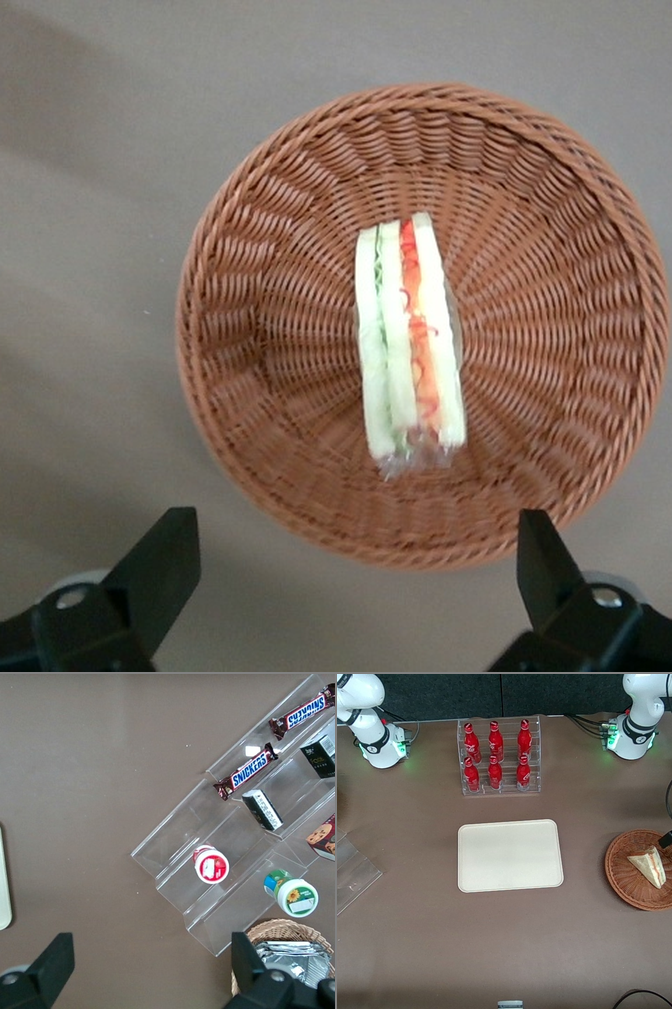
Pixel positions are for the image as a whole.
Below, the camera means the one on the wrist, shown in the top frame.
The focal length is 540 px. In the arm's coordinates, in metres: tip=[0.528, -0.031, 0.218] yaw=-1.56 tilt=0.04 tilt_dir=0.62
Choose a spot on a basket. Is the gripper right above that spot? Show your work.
Basket: at (553, 350)
Going straight down, the gripper lands at: (381, 424)
Gap right in the picture ≈ 0.110 m
Gap up in the picture ≈ 0.019 m
Picture right, in the arm's axes = (cos(yaw), sin(yaw)) = (cos(-1.56), sin(-1.56)) = (0.011, -1.000)
Picture up, in the arm's axes = (-sin(yaw), cos(yaw)) = (1.000, 0.011)
Move = gap right × picture right + gap up × picture up = 0.110 × (0.011, -1.000) + 0.019 × (1.000, 0.011) = (0.020, -0.110) m
New position = tip + move = (0.528, -0.031) + (0.020, -0.110) = (0.548, -0.141) m
Distance to move = √(0.020² + (-0.110)²) = 0.112 m
Lined up (within 0.02 m)? 0.112 ≥ 0.02, so no
